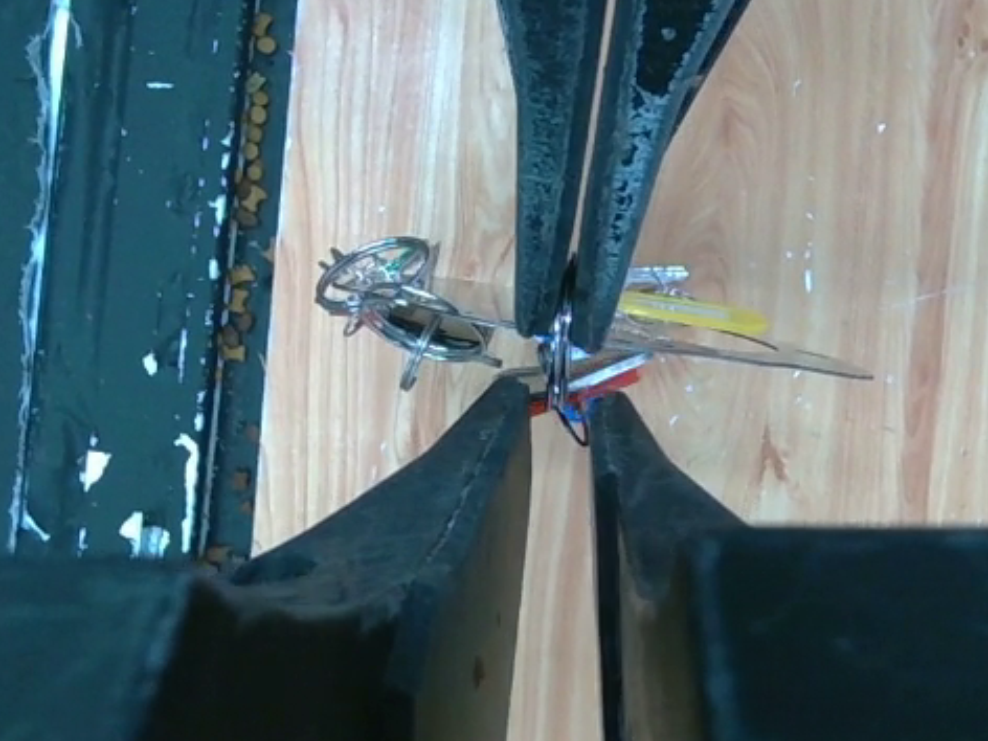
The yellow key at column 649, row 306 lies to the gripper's right.
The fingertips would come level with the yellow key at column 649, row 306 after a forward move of 146 millimeters.
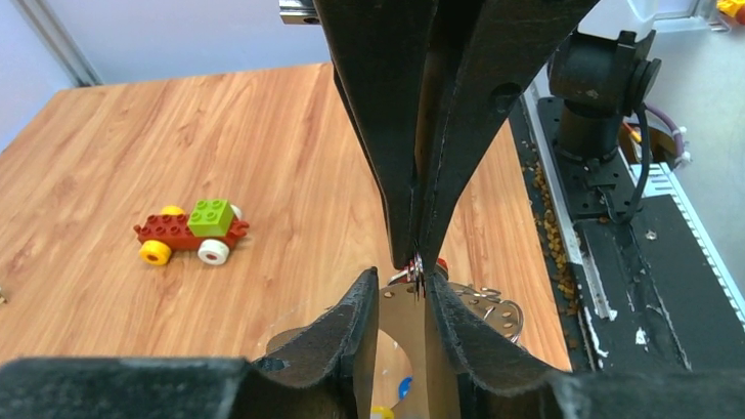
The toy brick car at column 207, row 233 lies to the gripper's left.
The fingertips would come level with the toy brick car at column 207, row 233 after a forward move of 183 millimeters.
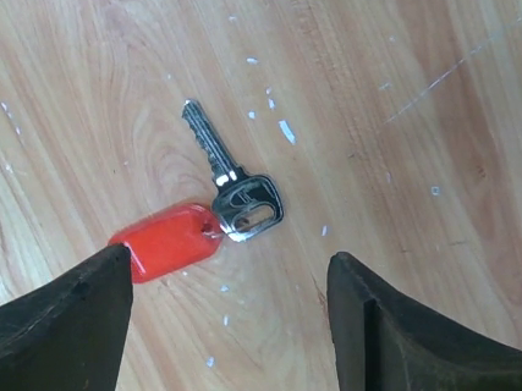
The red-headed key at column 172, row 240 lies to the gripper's left.
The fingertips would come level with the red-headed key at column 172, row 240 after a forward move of 29 millimeters.
